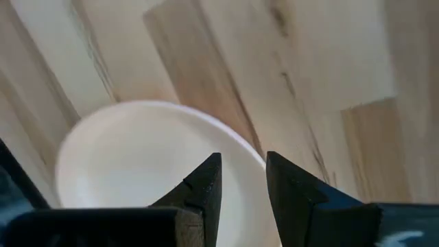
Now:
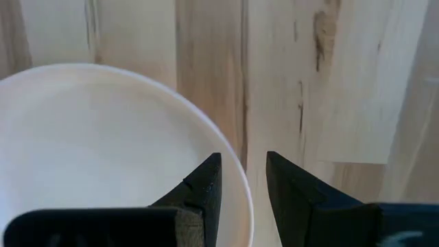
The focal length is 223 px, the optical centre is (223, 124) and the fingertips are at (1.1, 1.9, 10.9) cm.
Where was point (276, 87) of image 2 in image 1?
[255, 66]
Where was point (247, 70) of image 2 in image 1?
[225, 63]
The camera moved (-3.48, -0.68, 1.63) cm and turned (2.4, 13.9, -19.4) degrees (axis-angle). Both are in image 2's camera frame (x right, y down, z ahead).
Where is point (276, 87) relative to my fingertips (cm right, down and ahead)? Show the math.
In image 1: (255, 66)
Lens distortion: small
With the camera's turn undone = (255, 66) rotated by (-2.4, -13.9, 19.4) degrees = (217, 81)
Shift in x = 217 - 276 = -59 px
Pixels from centre = 217 - 223 = -6 px
Depth = (focal length × move right - pixels from centre × move ahead) / shift = (223 × (-3.48) - (-6) × 1.63) / (-59) = (-776.04 - (-9.78)) / (-59) = -766.26 / (-59) = 13.0 cm
Right of the camera = (x - centre x) × depth / focal length = (276 - 223) × 13.0 / 223 = 3.1 cm
Down from the camera = (y - centre y) × depth / focal length = (87 - 124) × 13.0 / 223 = -2.2 cm
Offset = (right, down, depth) - fingertips = (3.1, -2.2, 13.0) - (1.1, 1.9, 10.9) = (2.0, -4.1, 2.1) cm
Is that point where the fingertips would close? no
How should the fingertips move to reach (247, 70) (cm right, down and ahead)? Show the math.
In image 1: (225, 63)
Lens distortion: small
With the camera's turn undone = (225, 63) rotated by (-2.4, -13.9, 19.4) degrees = (190, 67)
Shift in x = 190 - 247 = -57 px
Pixels from centre = 190 - 223 = -33 px
Depth = (focal length × move right - pixels from centre × move ahead) / shift = (223 × (-3.48) - (-33) × 1.63) / (-57) = (-776.04 - (-53.79)) / (-57) = -722.25 / (-57) = 12.7 cm
Right of the camera = (x - centre x) × depth / focal length = (247 - 223) × 12.7 / 223 = 1.4 cm
Down from the camera = (y - centre y) × depth / focal length = (70 - 124) × 12.7 / 223 = -3.1 cm
Offset = (right, down, depth) - fingertips = (1.4, -3.1, 12.7) - (1.1, 1.9, 10.9) = (0.3, -5.0, 1.8) cm
Is that point where the fingertips would close? no
